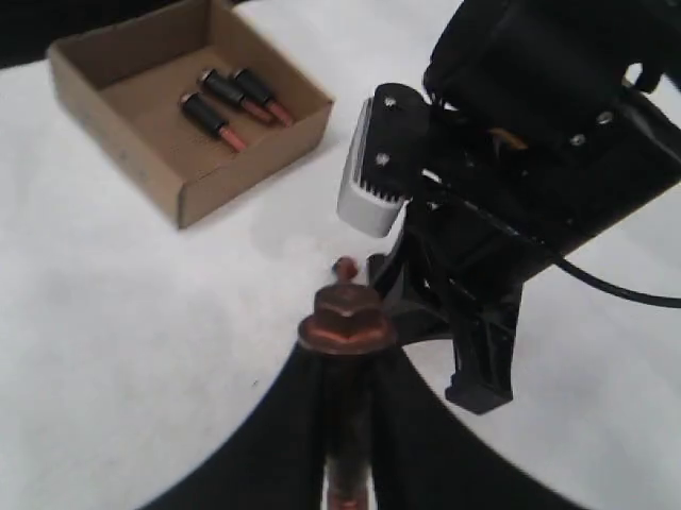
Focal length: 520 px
From the viewpoint of this shot, is the copper-coloured bolt at (346, 324) under 23 cm away? (Y/N) Answer: Y
How far does the camera sit from pixel (553, 373) in cm? Answer: 41.3 cm, roughly.
Pixel (198, 434) is how far from the camera in cm? Answer: It's about 32.3 cm away.
Looking at this photo, is pixel (637, 183) farther from the camera than the white cloth at (128, 351)? (Y/N) Answer: N
is pixel (364, 337) further away than 20 cm from cam
(Y/N) Answer: N
